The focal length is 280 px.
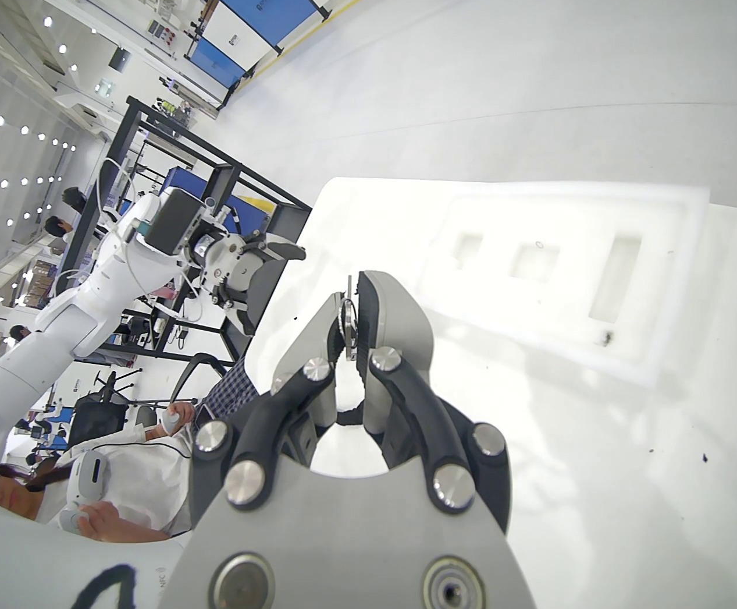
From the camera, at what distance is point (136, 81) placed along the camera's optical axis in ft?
13.866

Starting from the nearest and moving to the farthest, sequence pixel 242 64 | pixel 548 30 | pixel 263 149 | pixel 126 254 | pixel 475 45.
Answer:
pixel 126 254, pixel 548 30, pixel 475 45, pixel 263 149, pixel 242 64

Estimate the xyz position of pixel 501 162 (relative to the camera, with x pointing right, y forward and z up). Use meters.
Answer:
(0.544, 1.100, 0.581)

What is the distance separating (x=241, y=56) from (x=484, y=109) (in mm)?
4795

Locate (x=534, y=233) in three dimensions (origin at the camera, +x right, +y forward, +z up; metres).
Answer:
(0.214, 0.353, 0.091)

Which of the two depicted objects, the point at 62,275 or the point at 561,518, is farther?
the point at 62,275

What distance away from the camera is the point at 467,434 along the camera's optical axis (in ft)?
0.245

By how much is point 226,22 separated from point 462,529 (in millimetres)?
5515

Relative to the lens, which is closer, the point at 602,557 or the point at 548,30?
the point at 602,557

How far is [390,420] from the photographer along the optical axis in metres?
0.086

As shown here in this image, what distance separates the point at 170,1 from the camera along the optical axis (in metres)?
3.434

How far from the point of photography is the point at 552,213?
343 mm

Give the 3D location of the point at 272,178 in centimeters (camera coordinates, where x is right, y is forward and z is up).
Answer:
(-93.3, 256.2, 121.0)

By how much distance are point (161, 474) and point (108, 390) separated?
335.3cm

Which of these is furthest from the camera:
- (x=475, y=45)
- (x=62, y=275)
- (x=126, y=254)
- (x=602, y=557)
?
(x=475, y=45)

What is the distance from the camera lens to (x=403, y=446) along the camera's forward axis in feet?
0.258

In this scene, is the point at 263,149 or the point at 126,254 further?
the point at 263,149

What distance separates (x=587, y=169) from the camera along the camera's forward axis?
89.2 cm

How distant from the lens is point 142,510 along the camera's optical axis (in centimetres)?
68.3

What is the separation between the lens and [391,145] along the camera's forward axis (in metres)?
1.568

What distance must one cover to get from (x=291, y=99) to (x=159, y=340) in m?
3.035

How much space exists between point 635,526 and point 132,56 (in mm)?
7268

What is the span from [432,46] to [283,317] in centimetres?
190.6
